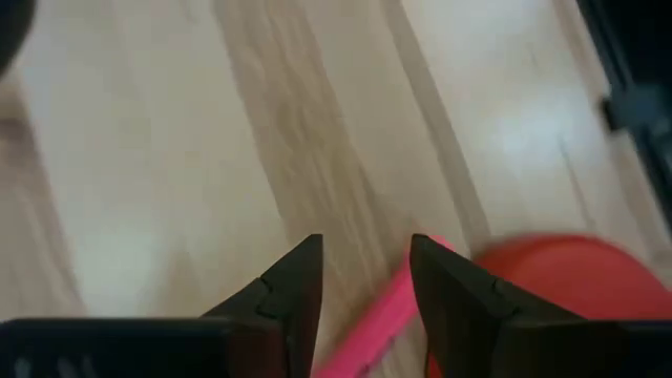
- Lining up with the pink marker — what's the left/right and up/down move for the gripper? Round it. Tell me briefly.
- 1 cm to the right and 6 cm down.
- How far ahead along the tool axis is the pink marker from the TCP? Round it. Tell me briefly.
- That'd be 3 cm.
